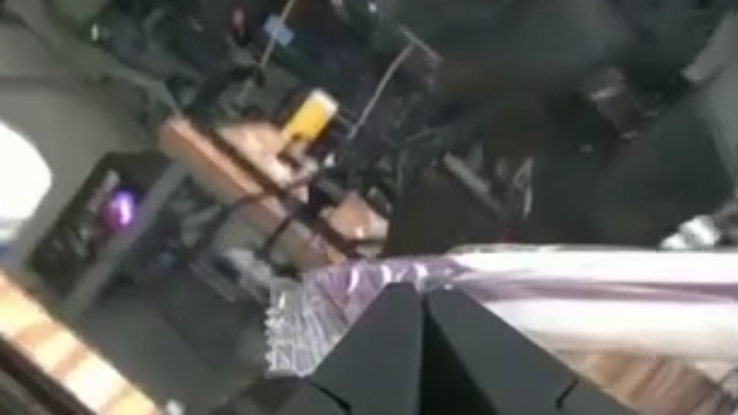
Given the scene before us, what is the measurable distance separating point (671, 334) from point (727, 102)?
0.122 m

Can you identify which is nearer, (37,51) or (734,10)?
(734,10)

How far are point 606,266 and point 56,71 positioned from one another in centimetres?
481.8

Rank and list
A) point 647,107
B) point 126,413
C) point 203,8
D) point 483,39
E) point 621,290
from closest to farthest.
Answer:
point 621,290 → point 483,39 → point 647,107 → point 126,413 → point 203,8

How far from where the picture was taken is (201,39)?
4.579 m

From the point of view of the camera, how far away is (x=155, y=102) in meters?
4.696

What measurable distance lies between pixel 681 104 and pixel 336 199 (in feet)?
5.660

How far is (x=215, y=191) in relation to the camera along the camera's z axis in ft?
6.257

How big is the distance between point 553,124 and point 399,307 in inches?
6.88

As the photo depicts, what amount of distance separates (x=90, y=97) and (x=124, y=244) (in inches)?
111.47

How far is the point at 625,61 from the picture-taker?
242 millimetres

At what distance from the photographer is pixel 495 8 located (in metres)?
0.210

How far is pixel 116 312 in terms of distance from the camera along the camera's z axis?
2.439m

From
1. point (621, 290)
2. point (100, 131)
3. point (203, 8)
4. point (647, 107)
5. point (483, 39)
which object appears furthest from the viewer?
point (203, 8)

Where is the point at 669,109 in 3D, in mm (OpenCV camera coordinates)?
(90, -30, 235)

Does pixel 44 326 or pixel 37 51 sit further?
pixel 37 51

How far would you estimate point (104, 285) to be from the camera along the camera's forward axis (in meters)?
2.076

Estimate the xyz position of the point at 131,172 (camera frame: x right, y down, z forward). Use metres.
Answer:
(-0.796, -0.118, 2.595)

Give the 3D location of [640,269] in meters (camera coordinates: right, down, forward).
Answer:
(0.043, 0.010, 0.127)

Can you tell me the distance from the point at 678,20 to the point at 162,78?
4.677 m

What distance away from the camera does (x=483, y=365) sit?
7.9cm

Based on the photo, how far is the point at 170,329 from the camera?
258.5 centimetres

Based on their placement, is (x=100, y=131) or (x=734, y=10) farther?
(x=100, y=131)
